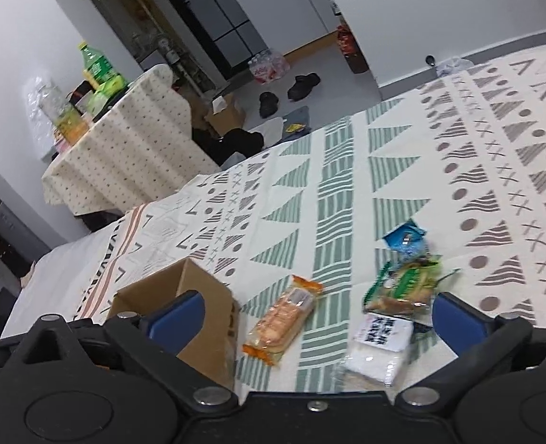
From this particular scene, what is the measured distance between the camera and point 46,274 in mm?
1111

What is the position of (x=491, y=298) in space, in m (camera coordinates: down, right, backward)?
(0.068, 0.185, -0.257)

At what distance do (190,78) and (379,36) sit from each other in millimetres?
2205

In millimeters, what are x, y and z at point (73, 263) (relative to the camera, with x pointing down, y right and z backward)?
(136, -638, -990)

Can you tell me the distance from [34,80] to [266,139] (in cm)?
141.5

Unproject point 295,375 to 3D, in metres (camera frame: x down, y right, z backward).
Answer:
(0.151, 0.019, -0.324)

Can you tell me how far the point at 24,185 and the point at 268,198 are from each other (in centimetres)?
160.9

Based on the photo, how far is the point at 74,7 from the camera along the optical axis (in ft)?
4.654

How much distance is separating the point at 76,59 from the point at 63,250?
1.067 meters

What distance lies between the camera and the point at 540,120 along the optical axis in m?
0.327

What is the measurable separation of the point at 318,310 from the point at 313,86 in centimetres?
188.4

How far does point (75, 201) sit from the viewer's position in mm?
989

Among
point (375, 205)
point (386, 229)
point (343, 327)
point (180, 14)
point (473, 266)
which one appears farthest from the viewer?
point (180, 14)

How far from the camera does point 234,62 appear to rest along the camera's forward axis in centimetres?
325.1

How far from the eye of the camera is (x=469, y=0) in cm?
106.1

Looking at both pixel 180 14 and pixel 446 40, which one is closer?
pixel 446 40

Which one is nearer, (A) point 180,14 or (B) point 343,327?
(B) point 343,327

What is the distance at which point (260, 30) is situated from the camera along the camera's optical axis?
2.475 m

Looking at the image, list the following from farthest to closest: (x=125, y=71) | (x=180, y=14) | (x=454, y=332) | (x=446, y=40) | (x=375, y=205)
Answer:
(x=180, y=14), (x=125, y=71), (x=446, y=40), (x=375, y=205), (x=454, y=332)

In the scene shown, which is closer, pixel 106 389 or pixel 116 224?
pixel 106 389

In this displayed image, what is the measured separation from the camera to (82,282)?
2.774 feet

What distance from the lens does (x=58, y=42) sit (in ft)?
4.832

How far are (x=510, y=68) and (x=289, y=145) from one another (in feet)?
1.385
